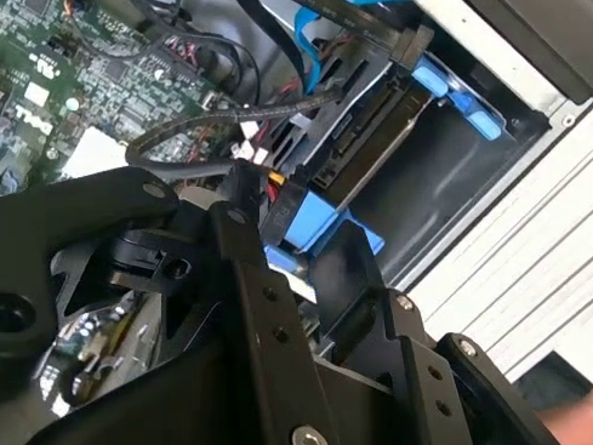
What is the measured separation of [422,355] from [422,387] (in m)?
0.011

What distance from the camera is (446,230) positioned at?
0.733ft

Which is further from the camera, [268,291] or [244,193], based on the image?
[244,193]

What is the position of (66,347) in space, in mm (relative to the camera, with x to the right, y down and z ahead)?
(-202, 109, 408)

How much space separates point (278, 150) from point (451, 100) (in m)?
0.098

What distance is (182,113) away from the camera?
334 millimetres

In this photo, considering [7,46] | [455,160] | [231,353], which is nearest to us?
[231,353]

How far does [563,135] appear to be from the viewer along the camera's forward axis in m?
0.200

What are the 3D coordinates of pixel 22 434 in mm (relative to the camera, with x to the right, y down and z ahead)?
(-36, 28, 61)

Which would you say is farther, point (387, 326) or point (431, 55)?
point (431, 55)

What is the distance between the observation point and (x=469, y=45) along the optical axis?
7.15 inches

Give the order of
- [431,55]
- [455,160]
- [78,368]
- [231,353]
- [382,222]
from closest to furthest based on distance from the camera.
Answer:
[231,353], [431,55], [455,160], [382,222], [78,368]

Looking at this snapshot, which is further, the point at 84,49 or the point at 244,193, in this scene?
the point at 84,49

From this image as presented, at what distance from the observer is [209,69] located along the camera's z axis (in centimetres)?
32.8

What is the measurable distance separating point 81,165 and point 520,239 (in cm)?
35.9

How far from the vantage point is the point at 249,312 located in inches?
3.29

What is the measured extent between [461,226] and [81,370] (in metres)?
0.333

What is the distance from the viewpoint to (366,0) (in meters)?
0.177

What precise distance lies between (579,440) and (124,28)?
2.393 feet

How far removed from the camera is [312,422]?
0.070m

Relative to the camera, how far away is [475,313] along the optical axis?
1.484 ft

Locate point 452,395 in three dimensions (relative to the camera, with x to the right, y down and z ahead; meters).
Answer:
(0.030, 0.033, 0.093)

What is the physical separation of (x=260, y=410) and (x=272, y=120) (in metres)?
0.226
